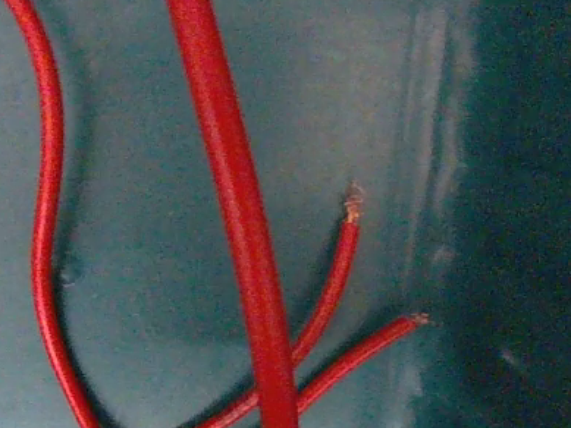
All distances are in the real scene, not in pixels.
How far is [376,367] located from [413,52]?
57 mm

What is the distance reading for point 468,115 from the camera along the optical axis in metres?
0.099

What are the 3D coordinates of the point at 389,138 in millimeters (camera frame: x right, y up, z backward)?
(18, 13, -100)

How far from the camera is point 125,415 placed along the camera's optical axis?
0.105 m

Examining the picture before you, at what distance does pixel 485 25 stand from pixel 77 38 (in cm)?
6.4

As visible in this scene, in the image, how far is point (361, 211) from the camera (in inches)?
4.04

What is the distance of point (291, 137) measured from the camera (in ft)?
0.322

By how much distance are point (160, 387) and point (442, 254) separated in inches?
2.26

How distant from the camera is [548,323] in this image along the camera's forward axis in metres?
0.090

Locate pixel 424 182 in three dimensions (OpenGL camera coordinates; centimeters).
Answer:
(2.4, 0.5, -10.3)

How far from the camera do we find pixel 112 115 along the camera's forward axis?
9.4 centimetres

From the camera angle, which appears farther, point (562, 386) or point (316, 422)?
point (316, 422)

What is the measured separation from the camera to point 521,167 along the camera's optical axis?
0.096 meters

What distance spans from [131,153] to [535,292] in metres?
0.069

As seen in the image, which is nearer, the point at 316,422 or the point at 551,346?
the point at 551,346

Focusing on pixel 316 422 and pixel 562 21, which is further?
pixel 316 422

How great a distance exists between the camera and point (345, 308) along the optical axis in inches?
4.18
